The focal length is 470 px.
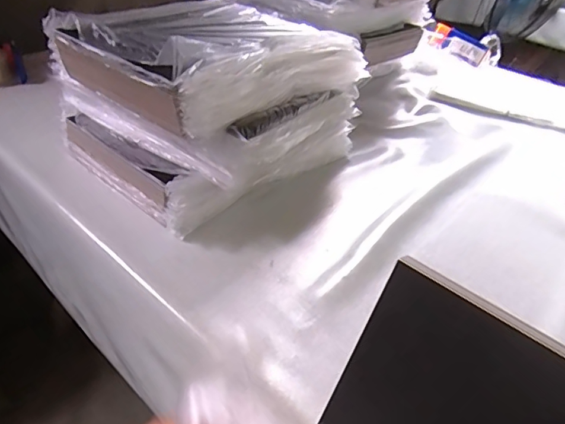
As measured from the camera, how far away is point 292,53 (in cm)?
66.0

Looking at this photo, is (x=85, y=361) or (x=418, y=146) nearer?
(x=418, y=146)

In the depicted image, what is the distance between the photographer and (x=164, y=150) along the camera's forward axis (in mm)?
645

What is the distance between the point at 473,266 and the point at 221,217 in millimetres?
345

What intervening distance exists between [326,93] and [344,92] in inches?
2.51

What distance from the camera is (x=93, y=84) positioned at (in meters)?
0.64

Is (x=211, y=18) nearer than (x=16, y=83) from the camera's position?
Yes

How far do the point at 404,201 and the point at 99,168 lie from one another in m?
0.47

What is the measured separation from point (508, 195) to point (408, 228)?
0.734 feet

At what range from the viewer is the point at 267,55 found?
628 mm

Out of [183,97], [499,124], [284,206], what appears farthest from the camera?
[499,124]

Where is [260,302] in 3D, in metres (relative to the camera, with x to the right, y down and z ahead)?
(-0.026, 0.103, 0.540)

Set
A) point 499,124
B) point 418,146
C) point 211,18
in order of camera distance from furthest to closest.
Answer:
1. point 499,124
2. point 418,146
3. point 211,18

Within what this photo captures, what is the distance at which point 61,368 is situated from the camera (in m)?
1.20

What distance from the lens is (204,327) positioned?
20.06 inches

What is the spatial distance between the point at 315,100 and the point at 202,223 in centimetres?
24.7

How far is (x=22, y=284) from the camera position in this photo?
3.788ft

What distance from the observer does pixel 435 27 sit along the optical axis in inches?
49.06

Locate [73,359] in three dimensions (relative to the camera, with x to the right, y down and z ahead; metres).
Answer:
(-0.548, 0.388, 1.212)

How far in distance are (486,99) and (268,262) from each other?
0.76 meters

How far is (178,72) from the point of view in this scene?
1.716 ft

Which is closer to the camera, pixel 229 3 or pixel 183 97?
pixel 183 97

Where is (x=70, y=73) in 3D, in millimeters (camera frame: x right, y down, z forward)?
(-311, -203, 670)
